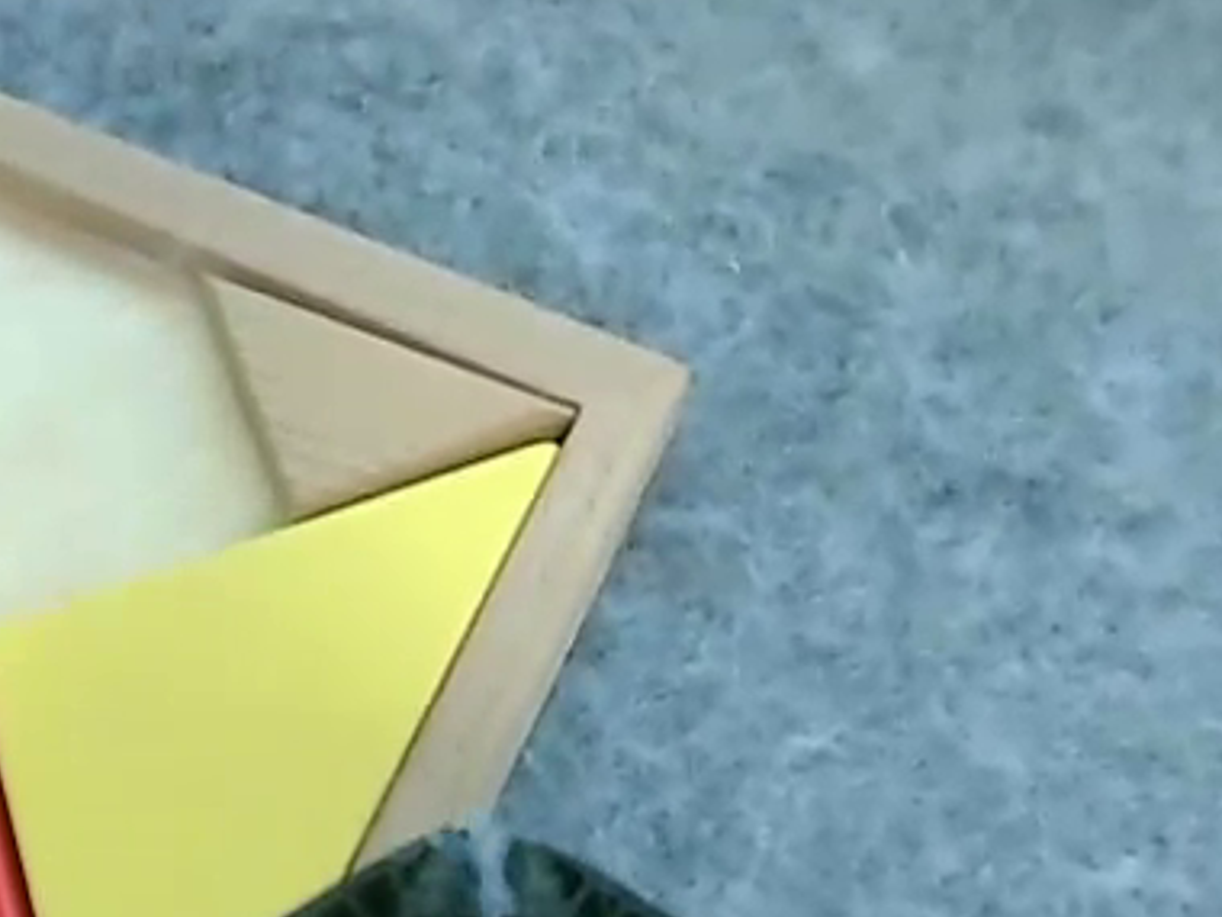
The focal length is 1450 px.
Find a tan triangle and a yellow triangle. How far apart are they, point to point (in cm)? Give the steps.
Tan triangle: pixel (364, 416), depth ~ 16.6 cm
Yellow triangle: pixel (200, 722), depth ~ 15.4 cm
Offset in the image plane ~ 3.8 cm
Depth offset = 16.6 - 15.4 = 1.2 cm
Straight-line distance = sqrt(offset in the image plane**2 + depth offset**2) = sqrt(3.8**2 + 1.2**2) = 4.0 cm
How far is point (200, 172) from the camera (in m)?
0.188
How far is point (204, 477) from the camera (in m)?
0.171
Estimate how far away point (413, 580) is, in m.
0.159
